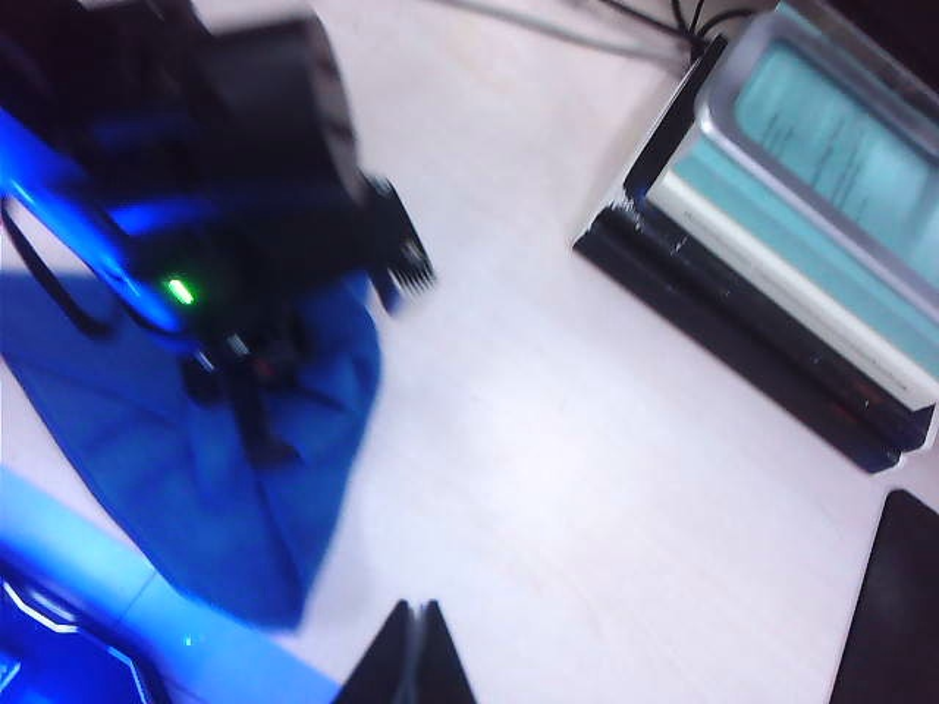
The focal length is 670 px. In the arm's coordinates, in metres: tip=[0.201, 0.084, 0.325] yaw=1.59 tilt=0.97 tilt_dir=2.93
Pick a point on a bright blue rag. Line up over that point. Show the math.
Bright blue rag: pixel (236, 534)
Spot straight below the gripper: (290, 614)
Error right in the image ≈ -0.032 m
Error up in the image ≈ 0.039 m
Image right, in the arm's axes = (cos(yaw), sin(yaw)) = (cos(1.59), sin(1.59)) = (-0.019, 1.000)
Image up, in the arm's axes = (-sin(yaw), cos(yaw)) = (-1.000, -0.019)
Move = error right * image right + error up * image up = -0.032 * (-0.019, 1.000) + 0.039 * (-1.000, -0.019) = (-0.038, -0.033) m
Goal = tip + move = (0.201, 0.084) + (-0.038, -0.033) = (0.163, 0.051) m
Length of the move = sqrt((-0.038)^2 + (-0.033)^2) = 0.050 m
Lined up already (within 0.02 m)? 0.050 >= 0.02, so no
